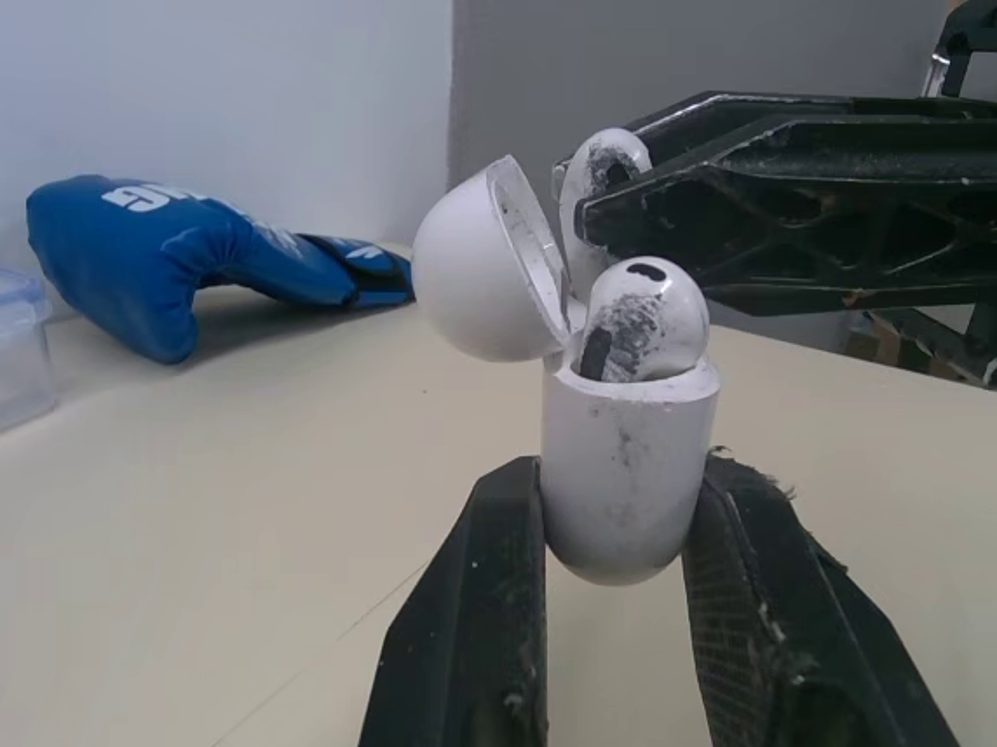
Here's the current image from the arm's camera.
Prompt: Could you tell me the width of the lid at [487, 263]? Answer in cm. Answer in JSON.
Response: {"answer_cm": 1.8}

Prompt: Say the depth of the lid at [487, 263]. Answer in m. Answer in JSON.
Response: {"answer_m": 0.074}

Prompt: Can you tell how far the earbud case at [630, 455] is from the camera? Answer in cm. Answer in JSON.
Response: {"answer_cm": 7.3}

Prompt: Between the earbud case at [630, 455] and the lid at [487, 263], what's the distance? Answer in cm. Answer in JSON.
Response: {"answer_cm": 2.6}

